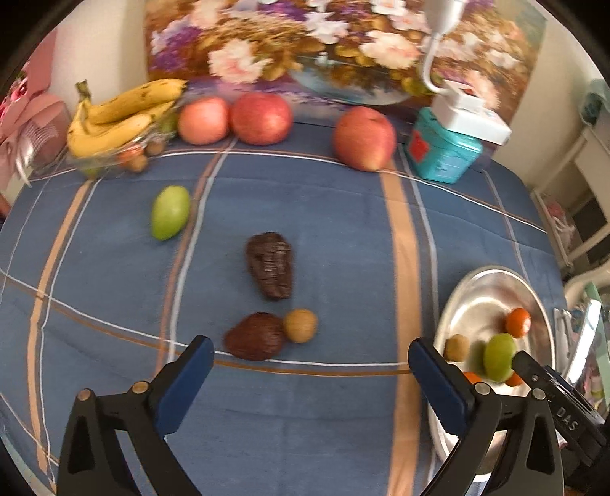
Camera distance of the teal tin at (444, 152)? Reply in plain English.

228 mm, roughly.

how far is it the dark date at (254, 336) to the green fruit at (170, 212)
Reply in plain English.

About 133 mm, straight-line.

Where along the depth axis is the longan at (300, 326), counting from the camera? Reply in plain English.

163 mm, roughly.

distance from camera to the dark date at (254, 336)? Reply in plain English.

The camera is 152 mm from the dark date at (254, 336).

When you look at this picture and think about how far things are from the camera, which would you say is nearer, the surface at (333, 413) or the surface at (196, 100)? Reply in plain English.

The surface at (333, 413), by the look of it.

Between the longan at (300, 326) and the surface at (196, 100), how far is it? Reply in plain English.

297 mm

